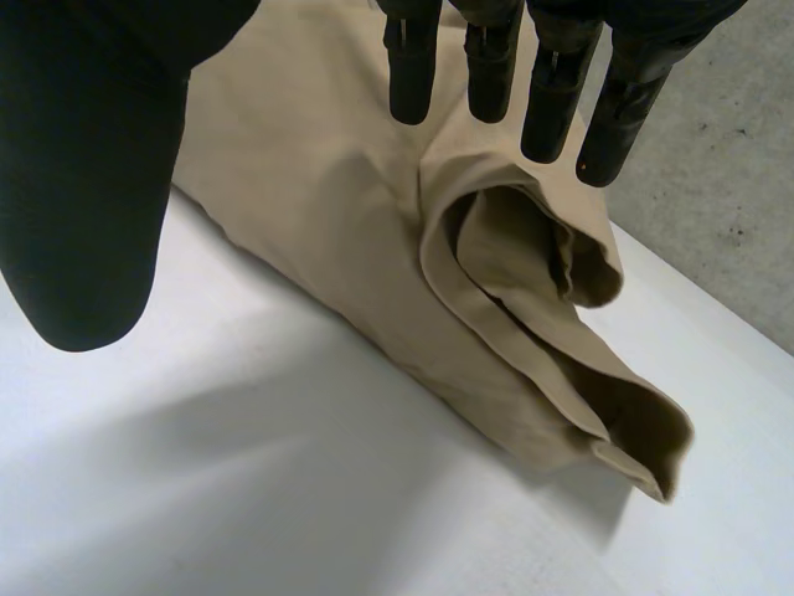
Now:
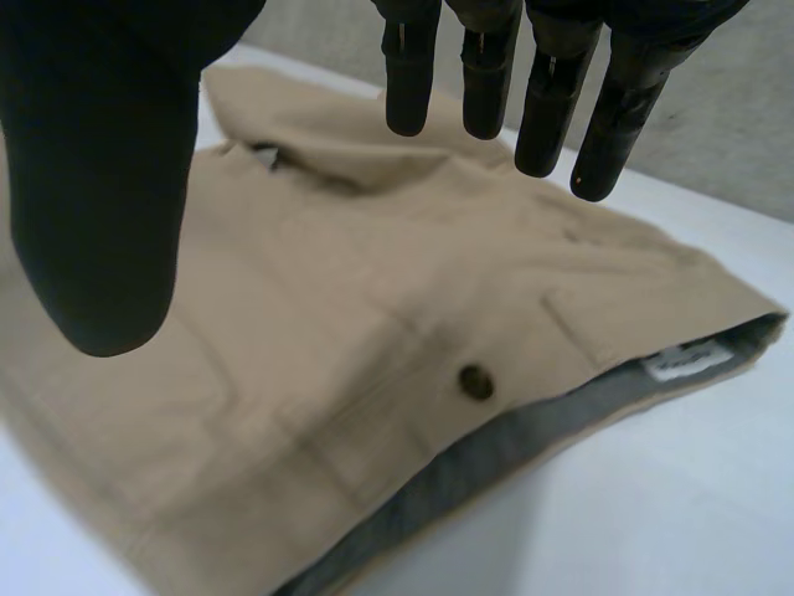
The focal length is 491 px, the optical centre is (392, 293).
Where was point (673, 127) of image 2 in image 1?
[738, 243]
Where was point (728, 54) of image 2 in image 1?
out of view
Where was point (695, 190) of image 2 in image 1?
[740, 316]
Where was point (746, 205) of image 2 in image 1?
[791, 351]
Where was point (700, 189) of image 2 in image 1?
[746, 317]
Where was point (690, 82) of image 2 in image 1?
[772, 203]
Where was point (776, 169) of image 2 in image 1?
out of view
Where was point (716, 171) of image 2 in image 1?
[770, 305]
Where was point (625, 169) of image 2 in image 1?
[674, 270]
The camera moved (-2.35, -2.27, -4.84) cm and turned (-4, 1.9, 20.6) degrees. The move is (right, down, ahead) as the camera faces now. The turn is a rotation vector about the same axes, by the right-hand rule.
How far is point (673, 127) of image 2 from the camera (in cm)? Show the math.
In image 1: (738, 243)
Lens distortion: small
With the camera's turn undone = (738, 243) rotated by (4, -1.9, -20.6) degrees = (675, 94)
Parallax in y = 94 - 127 = -33 px
Pixels from centre = 94 - 293 = -199 px
Depth = (focal length * move down - pixels from centre * move ahead) / parallax = (491 * (-2.27) - (-199) * (-4.84)) / (-33) = (-1114.57 - 963.16) / (-33) = -2077.73 / (-33) = 63.0 cm
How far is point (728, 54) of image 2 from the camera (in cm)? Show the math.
In image 1: out of view, so can't triangulate
Depth by eye ≈ 57.5 cm
